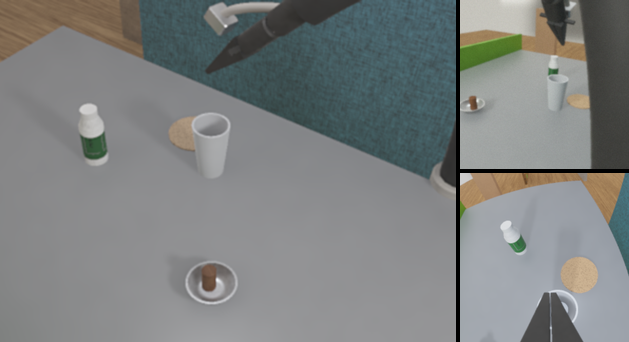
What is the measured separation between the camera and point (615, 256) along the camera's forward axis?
30.0cm

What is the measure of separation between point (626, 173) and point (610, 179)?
1.839 m

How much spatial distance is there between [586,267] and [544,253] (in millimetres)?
129

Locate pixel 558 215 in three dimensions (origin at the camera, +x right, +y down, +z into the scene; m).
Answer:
(0.052, -0.159, 0.409)

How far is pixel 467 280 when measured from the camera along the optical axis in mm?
351

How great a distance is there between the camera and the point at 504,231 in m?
0.265

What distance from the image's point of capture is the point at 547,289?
0.296m

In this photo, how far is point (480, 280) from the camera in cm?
34.3

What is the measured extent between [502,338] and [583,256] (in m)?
0.332

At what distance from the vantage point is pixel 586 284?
0.279m

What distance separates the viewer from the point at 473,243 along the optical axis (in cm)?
42.7

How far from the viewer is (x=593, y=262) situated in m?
0.306

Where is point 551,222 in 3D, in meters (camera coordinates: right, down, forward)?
(0.024, -0.124, 0.396)

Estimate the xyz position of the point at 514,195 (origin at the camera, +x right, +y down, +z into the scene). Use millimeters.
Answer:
(-164, -326, 531)

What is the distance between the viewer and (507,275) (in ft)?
1.094

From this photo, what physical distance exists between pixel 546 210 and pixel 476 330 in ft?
1.640
